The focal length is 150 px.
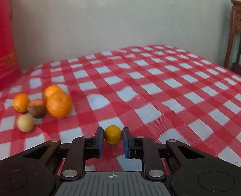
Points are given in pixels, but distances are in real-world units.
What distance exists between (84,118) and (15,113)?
12.9cm

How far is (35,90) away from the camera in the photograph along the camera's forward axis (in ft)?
0.877

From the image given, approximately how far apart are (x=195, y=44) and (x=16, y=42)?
2.664 feet

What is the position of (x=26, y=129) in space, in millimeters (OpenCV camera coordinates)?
(-126, 42, 164)

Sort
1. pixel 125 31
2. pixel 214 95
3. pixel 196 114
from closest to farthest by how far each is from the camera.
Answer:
1. pixel 196 114
2. pixel 214 95
3. pixel 125 31

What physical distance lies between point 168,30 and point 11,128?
2.111 feet

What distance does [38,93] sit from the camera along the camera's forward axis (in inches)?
10.13

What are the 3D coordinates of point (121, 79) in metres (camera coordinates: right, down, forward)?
(0.001, -0.037, 0.298)

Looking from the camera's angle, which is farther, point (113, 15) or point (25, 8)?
point (113, 15)

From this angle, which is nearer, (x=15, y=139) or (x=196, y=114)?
(x=15, y=139)

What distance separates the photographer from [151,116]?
7.89 inches

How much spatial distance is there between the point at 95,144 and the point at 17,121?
0.446 ft

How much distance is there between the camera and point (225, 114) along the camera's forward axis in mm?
199

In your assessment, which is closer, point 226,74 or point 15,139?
point 15,139

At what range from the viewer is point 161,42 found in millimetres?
584

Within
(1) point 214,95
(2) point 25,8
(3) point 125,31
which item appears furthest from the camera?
(3) point 125,31

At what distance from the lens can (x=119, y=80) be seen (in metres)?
0.296

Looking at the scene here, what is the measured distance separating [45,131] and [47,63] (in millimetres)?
284

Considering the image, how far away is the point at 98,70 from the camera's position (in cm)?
34.2

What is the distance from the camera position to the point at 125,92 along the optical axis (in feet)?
0.839

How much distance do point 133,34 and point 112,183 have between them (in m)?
0.535

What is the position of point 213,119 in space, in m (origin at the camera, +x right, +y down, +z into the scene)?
(0.145, 0.033, 0.194)

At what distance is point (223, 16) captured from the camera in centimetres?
68.9
